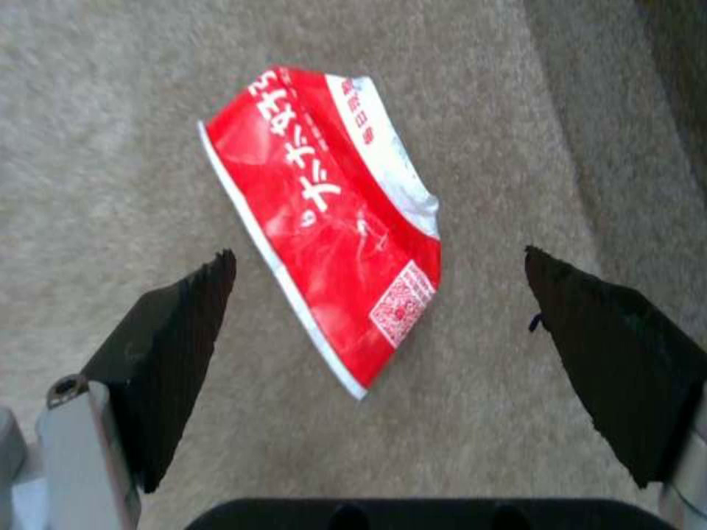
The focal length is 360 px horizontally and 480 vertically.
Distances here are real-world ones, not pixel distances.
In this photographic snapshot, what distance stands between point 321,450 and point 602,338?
0.166 m

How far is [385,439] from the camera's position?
226mm

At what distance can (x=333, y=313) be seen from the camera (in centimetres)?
22.0

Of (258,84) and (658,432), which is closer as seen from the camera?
(658,432)

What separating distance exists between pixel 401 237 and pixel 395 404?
0.266ft

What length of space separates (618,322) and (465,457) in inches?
6.68

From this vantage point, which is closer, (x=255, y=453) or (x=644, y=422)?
(x=644, y=422)

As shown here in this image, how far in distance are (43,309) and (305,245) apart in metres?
0.146

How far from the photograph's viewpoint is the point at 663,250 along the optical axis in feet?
0.968

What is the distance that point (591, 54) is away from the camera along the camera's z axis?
0.315 metres

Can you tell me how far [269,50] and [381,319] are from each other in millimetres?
165

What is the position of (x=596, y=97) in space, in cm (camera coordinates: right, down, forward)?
(21.1, -11.1, 30.7)

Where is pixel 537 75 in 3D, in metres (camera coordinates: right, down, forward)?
(0.156, -0.121, 0.299)

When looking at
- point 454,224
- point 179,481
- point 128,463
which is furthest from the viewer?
point 454,224

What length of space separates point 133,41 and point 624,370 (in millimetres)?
285

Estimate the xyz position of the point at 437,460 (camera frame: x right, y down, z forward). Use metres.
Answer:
(0.054, 0.094, 0.230)

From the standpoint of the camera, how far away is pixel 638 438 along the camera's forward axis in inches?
3.24

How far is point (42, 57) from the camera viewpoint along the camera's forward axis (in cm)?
21.7

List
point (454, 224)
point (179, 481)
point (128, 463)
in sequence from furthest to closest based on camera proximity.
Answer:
point (454, 224)
point (179, 481)
point (128, 463)

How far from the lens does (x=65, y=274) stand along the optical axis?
0.660ft

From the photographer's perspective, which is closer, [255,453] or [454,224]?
[255,453]

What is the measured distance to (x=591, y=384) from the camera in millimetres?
96

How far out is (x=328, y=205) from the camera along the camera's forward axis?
0.743 feet
